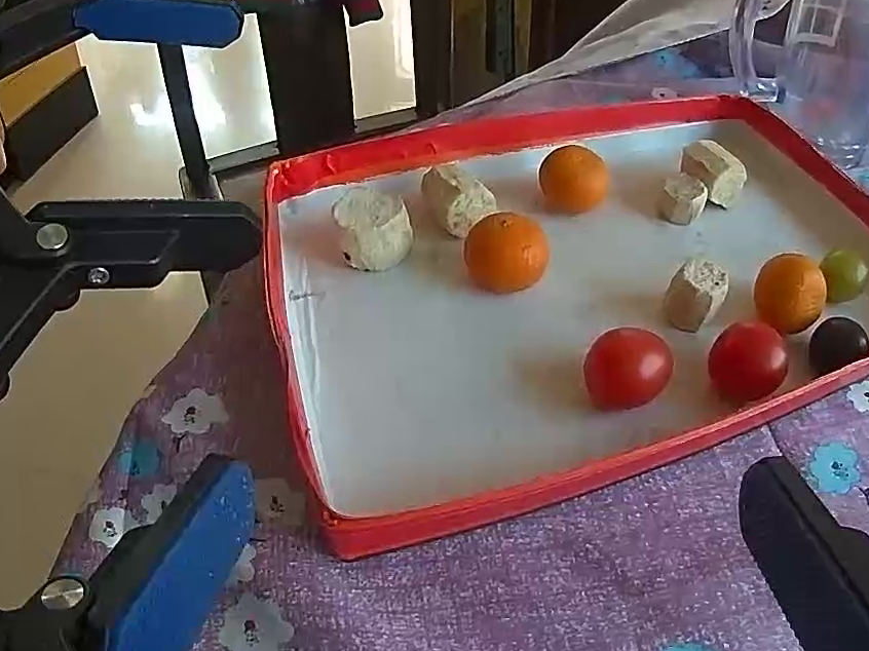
Question: Let me know whether the orange at pixel (507, 251) exceeds 6 centimeters in width. Reply YES or NO.
Answer: NO

Question: Can the hand, opened 6 centimeters, get around the tomato at pixel (628, 362)? Reply YES or NO.
Answer: YES

Question: For my lab report, what is the width of the pale cut chunk at pixel (376, 232)?
Answer: Approximately 3.2 centimeters

Question: How far back from the lens is the pale cut chunk at pixel (376, 232)?
Answer: Approximately 27.1 centimeters

Question: Guess how far the tomato at pixel (628, 362) is from the lens.
Answer: Approximately 22.2 centimeters

Question: How far is the orange at pixel (507, 251) from the tomato at pixel (628, 362)?
Answer: Approximately 7.4 centimeters

